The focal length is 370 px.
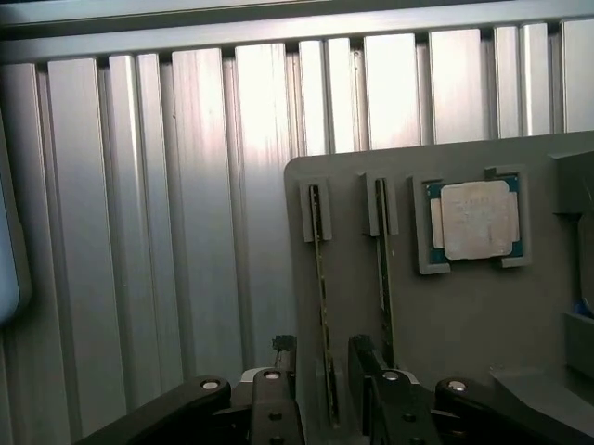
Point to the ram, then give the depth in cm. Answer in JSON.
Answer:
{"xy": [322, 279], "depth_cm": 21.2}

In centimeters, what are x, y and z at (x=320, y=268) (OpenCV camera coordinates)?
(1.4, 2.3, 20.7)

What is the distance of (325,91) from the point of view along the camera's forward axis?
22.5 centimetres

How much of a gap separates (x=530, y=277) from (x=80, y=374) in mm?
290

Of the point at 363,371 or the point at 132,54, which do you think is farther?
the point at 132,54

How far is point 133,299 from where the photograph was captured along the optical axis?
23.4cm

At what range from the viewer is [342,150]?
0.225 metres

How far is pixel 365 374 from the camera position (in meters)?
0.109

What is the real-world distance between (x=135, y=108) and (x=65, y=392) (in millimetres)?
191

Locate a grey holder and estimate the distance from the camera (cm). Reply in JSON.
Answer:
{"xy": [445, 314], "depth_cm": 22.0}

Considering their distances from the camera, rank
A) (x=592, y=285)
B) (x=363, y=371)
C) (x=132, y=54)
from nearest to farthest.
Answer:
(x=363, y=371), (x=592, y=285), (x=132, y=54)

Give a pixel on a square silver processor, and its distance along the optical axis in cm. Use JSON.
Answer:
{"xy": [475, 219], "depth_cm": 20.5}

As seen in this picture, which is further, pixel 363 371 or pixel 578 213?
pixel 578 213

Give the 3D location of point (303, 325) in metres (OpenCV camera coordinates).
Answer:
(0.004, 0.061, 0.226)

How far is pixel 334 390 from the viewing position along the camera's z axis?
21.1cm

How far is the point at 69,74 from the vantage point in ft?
0.751

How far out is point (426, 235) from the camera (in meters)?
0.209

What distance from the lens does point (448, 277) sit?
218 mm

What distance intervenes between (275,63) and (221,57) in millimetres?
35

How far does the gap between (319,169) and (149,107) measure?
0.114 m
